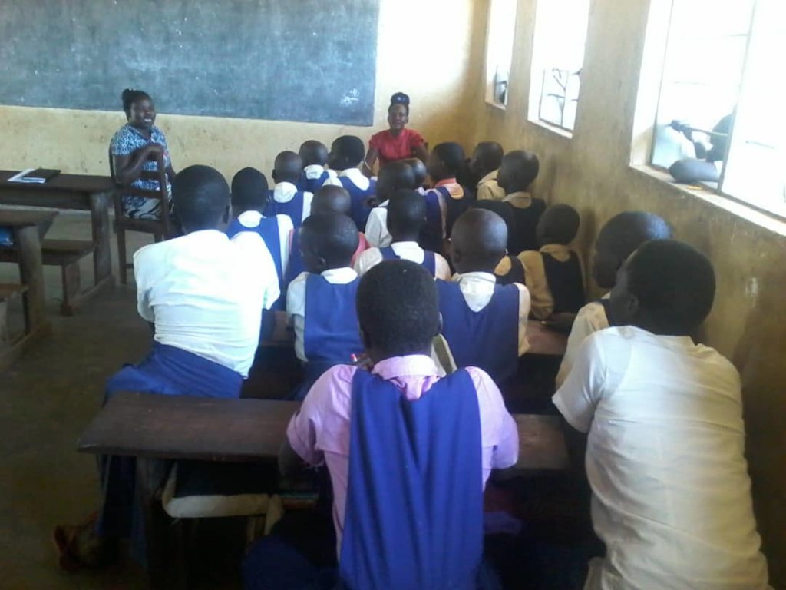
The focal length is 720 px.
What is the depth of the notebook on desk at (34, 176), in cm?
440.2
